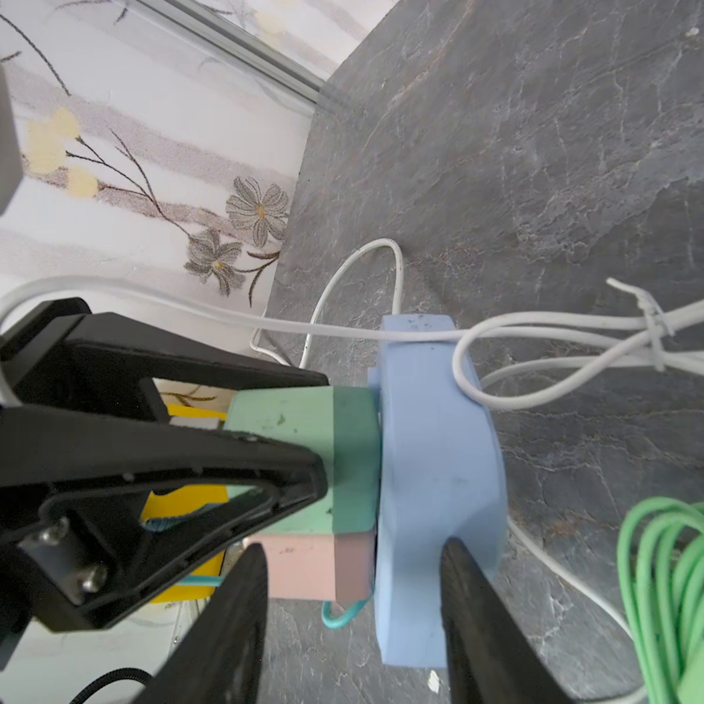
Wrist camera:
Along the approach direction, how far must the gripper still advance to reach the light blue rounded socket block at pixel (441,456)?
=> Approx. 0.6 inches.
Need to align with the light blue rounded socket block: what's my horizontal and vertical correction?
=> Right: 0.9 inches; up: 0.7 inches.
